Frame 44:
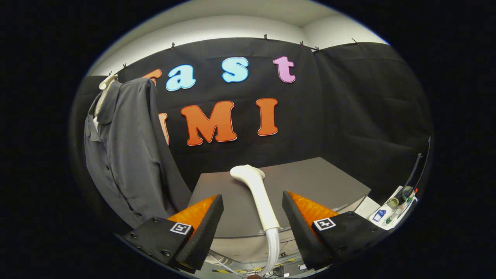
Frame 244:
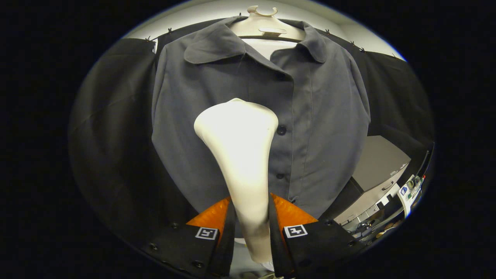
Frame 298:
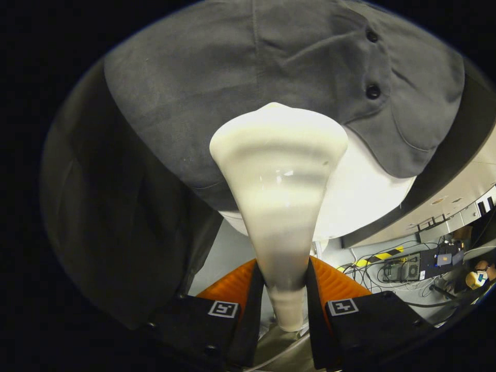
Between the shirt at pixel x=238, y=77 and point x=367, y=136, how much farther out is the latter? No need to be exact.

approx. 1 inch

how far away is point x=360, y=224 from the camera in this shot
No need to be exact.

approx. 11 inches

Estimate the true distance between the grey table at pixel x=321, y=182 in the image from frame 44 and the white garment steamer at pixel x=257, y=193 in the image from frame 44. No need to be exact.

approx. 8 inches

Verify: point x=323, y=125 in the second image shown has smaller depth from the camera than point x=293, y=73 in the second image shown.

no

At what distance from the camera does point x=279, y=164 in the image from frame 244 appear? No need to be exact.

approx. 9 inches

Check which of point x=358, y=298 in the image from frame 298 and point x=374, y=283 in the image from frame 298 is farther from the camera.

point x=374, y=283 in the image from frame 298

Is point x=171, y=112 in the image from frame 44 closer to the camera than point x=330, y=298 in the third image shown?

no

